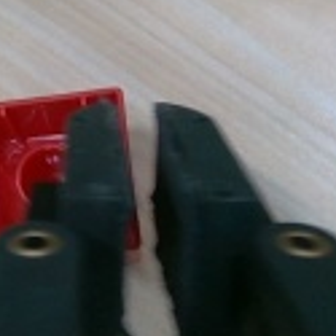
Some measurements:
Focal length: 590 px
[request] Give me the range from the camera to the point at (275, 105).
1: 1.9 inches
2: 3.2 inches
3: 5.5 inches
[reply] 3
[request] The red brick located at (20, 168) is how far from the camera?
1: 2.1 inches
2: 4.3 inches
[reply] 2
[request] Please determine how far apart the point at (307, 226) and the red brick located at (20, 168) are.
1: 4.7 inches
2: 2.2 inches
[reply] 2
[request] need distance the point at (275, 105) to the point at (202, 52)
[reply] 0.8 inches
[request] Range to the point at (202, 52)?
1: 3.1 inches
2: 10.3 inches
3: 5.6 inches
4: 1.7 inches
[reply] 3
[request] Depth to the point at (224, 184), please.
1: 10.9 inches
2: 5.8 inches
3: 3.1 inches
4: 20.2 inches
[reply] 3
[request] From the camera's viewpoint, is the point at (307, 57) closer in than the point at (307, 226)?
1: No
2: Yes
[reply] 1
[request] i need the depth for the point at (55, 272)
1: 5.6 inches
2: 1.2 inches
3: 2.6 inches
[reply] 3
